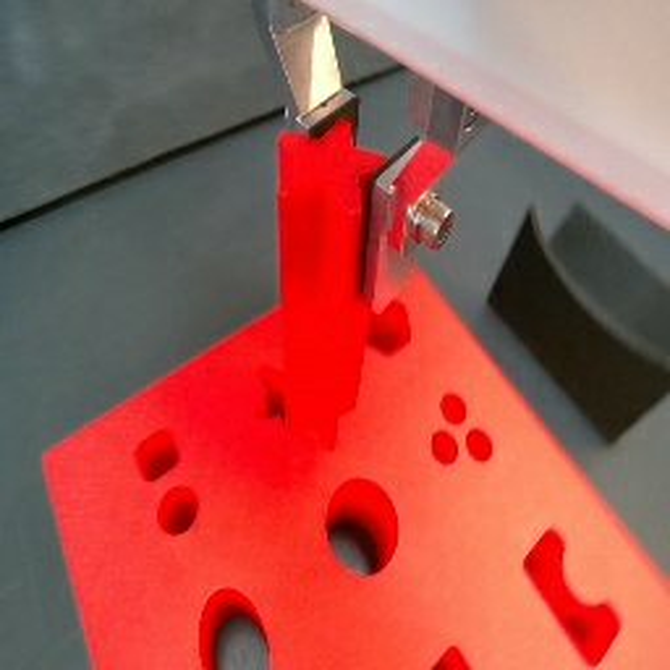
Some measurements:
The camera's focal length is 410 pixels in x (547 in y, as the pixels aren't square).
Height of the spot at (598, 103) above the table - 21.4cm
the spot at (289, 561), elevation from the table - 4.9cm
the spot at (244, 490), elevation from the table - 4.9cm
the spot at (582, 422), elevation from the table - 0.0cm
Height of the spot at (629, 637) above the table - 5.0cm
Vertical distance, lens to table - 24.4cm
